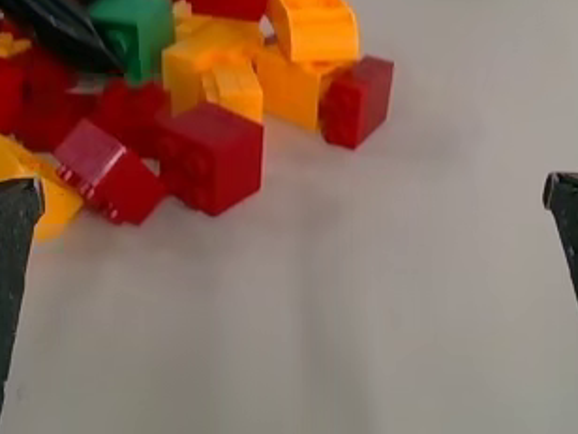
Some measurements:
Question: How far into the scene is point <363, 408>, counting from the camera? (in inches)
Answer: It's roughly 8.3 inches from the lens.

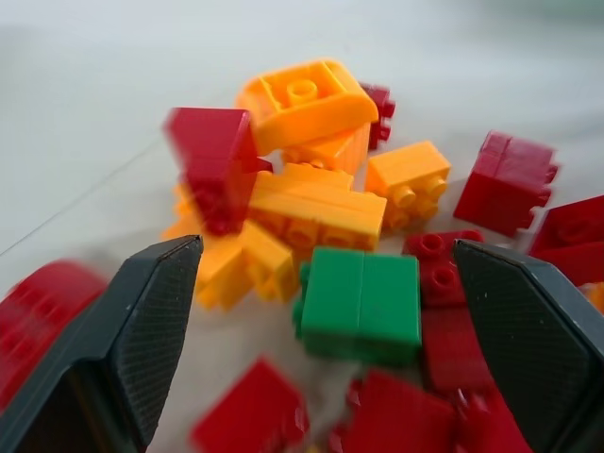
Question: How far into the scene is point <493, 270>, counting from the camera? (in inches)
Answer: It's roughly 3.3 inches from the lens.

